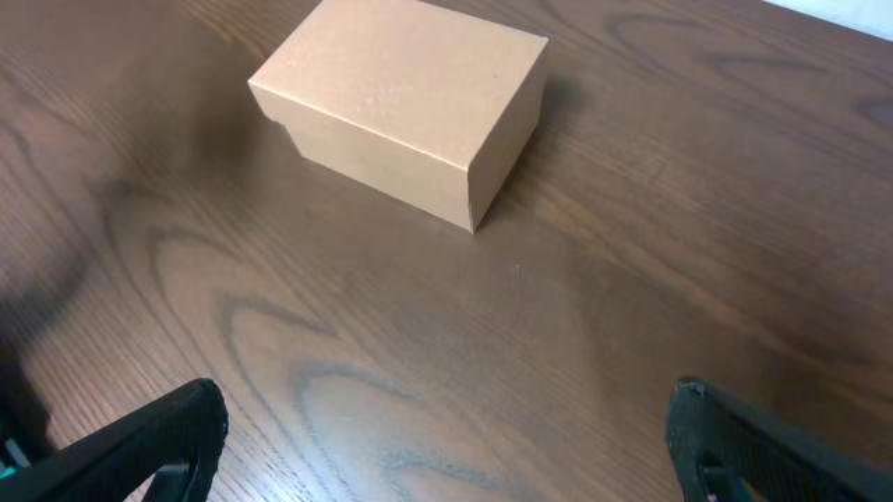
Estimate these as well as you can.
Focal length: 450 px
Operator: If the end effector should aim straight at the cardboard at pixel [398, 84], what in-plane move is needed in centimeters?
Robot: left: 3.4 cm, up: 4.3 cm
Operator: What forward advance puts the fingertips level with the cardboard at pixel [398, 84] in centimeters?
Robot: roughly 28.1 cm
